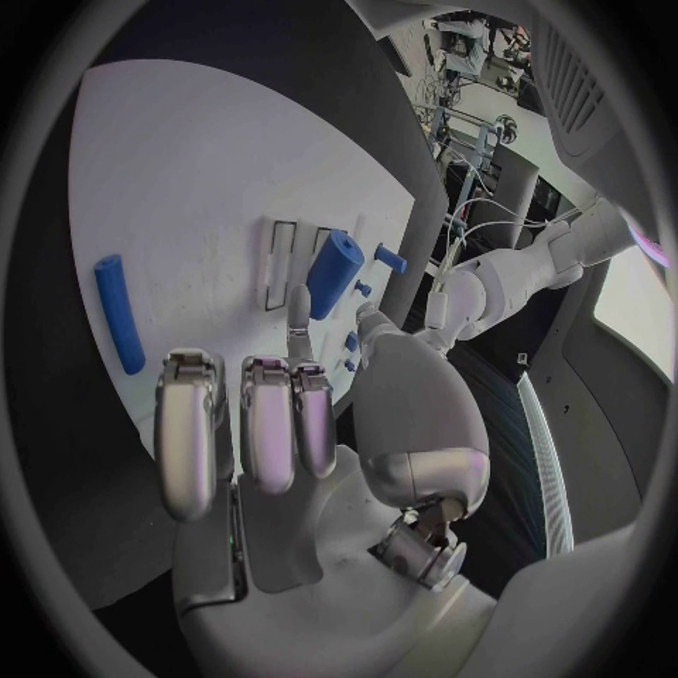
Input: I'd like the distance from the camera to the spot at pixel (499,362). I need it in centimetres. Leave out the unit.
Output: 221
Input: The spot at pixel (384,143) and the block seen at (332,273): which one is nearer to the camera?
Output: block seen at (332,273)
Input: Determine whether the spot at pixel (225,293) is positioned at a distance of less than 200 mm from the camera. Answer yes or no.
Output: yes
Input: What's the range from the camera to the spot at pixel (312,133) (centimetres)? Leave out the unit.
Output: 11
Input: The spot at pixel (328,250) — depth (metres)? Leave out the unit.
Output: 0.14
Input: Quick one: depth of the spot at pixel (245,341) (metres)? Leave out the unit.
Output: 0.15
